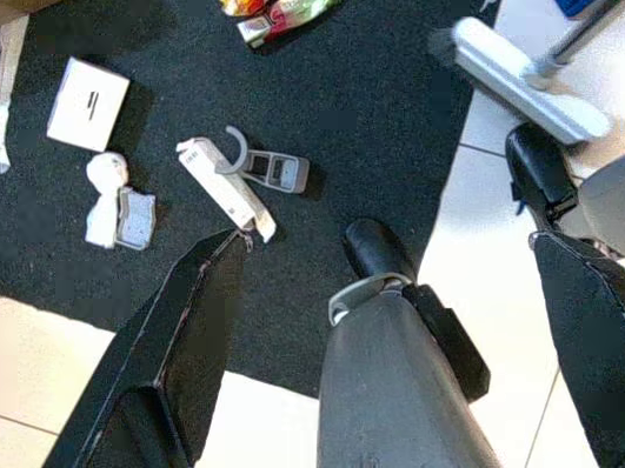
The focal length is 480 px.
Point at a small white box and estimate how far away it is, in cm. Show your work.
Pixel: (90, 104)
Edge pixels: (73, 145), (100, 69)
Span in pixels = √((100 − 73)² + (145 − 69)²) = 81 px
Physical span ≈ 10.4 cm
Distance = focal length × physical span ÷ span in pixels = 480 × 10.4 ÷ 81 = 61.6 cm
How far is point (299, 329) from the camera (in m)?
0.674
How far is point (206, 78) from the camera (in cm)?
63.9
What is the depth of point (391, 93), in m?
0.634
